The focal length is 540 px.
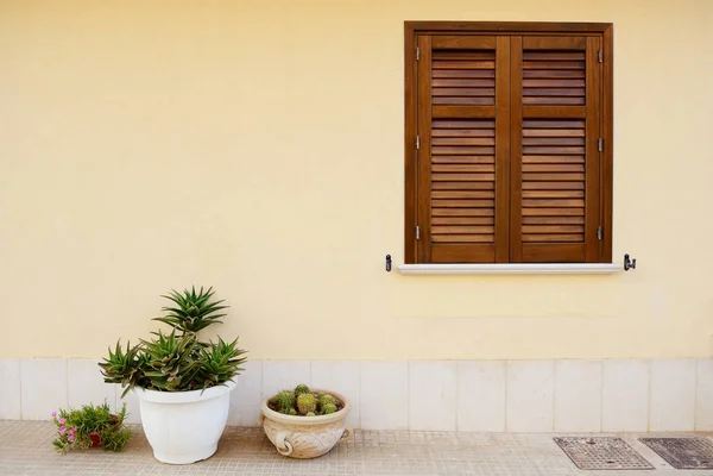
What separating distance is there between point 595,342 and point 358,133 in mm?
2146

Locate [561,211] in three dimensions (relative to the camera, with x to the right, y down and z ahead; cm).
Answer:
(139, -18, 368)

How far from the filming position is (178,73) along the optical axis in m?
3.64

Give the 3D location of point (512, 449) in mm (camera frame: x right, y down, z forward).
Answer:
(993, 1341, 3457)

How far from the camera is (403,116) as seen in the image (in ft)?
12.0

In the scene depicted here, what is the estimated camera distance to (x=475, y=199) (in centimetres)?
369

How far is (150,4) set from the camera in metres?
3.63

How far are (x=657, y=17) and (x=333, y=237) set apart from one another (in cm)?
263

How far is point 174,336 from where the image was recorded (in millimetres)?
3379

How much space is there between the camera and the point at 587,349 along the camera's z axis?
3703 mm

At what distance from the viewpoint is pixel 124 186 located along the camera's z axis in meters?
3.67

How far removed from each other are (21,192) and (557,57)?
12.3 ft

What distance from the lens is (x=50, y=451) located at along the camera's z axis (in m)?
3.37

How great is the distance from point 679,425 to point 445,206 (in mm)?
2200

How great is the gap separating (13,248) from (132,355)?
1.27m

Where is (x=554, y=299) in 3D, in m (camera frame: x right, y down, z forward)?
(1.34, 0.42, 3.69)

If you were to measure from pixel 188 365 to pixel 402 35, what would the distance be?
8.22 feet

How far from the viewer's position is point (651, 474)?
3.13 metres
